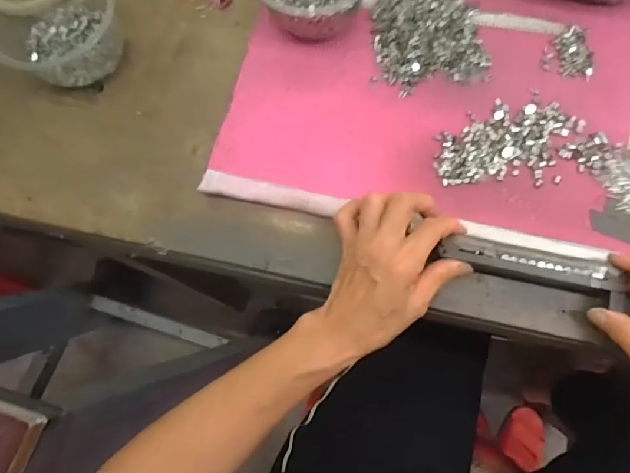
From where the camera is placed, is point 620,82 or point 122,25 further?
point 122,25

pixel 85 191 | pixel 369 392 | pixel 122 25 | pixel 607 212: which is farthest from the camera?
pixel 369 392

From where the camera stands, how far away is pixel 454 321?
1.324 ft

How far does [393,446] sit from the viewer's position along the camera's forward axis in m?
0.53

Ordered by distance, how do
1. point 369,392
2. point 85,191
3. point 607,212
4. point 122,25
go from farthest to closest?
point 369,392, point 122,25, point 85,191, point 607,212

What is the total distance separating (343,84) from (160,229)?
0.21 meters

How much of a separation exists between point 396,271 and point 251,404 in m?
0.14

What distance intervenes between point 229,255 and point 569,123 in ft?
1.07

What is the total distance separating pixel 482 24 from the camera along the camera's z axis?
0.43m

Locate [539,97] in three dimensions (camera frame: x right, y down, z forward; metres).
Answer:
(0.209, -0.129, 0.405)

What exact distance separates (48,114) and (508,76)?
0.43 meters

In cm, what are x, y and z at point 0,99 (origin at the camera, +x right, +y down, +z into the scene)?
(-29.2, -12.8, 45.4)

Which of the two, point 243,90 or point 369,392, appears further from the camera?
point 369,392

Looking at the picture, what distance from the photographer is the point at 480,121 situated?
40.5cm

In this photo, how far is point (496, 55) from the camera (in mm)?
422

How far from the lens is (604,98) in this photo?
402mm

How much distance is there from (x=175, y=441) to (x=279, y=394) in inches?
3.01

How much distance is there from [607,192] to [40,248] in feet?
3.87

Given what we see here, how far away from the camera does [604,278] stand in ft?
1.12

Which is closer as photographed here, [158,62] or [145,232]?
[145,232]

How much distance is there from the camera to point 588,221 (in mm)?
376

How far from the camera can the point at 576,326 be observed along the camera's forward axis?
366 millimetres

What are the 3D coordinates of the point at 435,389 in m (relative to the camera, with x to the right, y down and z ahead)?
(0.150, 0.189, 0.555)
